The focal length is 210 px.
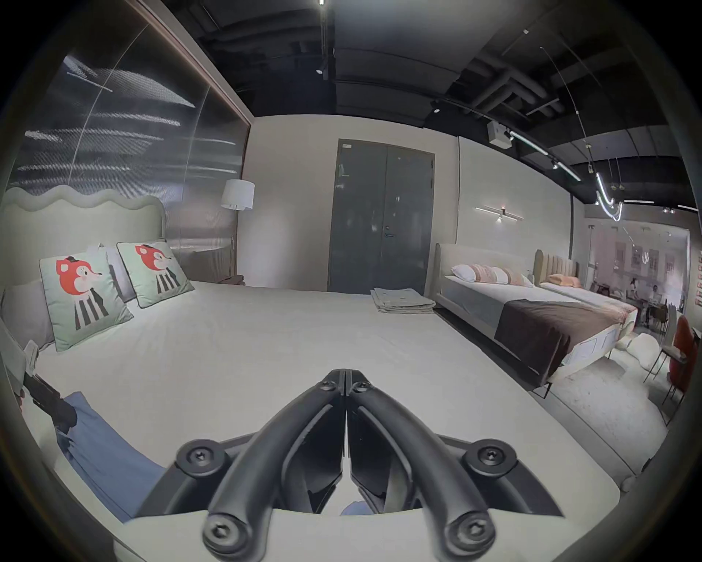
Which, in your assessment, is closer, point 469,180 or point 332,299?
point 332,299

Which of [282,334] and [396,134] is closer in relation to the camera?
[282,334]

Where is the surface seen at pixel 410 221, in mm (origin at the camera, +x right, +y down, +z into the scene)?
(838, -853, 2800)

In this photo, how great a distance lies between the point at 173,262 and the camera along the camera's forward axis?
37.23 inches

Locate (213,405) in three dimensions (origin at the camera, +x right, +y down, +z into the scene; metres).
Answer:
(-0.280, 0.251, 0.313)

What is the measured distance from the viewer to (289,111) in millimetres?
2363

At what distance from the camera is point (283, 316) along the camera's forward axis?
0.834 m

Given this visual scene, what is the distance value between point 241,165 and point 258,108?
1.050 meters

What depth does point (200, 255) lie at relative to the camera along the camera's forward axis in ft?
6.084

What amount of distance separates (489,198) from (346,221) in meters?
2.426

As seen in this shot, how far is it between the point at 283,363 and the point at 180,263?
180.2cm

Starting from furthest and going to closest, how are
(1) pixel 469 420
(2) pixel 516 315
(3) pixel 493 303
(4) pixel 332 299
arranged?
(3) pixel 493 303 → (2) pixel 516 315 → (4) pixel 332 299 → (1) pixel 469 420

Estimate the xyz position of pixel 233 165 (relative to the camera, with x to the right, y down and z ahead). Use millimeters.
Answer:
(-1596, -1573, 2229)

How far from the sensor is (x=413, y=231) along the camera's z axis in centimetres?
282.7

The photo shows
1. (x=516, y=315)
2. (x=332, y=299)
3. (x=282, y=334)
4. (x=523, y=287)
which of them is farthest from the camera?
(x=523, y=287)

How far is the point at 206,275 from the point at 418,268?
110.50 inches

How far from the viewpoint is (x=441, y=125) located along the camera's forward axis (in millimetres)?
2533

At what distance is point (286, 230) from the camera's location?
8.901ft

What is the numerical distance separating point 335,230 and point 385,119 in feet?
6.232

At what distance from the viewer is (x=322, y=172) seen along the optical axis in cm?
260.0

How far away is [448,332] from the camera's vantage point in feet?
2.596

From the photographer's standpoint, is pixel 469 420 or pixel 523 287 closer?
pixel 469 420

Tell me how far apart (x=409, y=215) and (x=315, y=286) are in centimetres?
166.7
